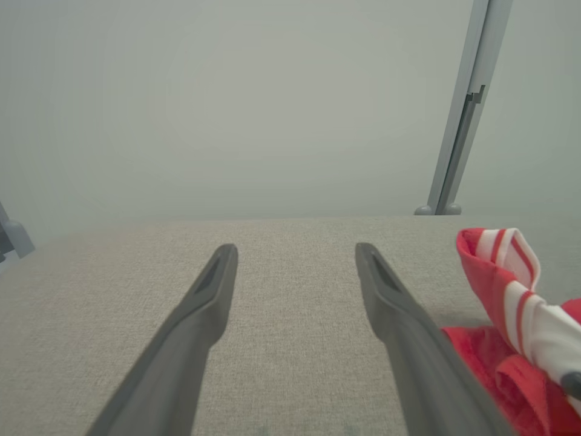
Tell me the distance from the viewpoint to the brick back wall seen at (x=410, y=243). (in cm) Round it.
This photo doesn't show any brick back wall.
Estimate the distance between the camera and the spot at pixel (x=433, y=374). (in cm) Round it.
6 centimetres
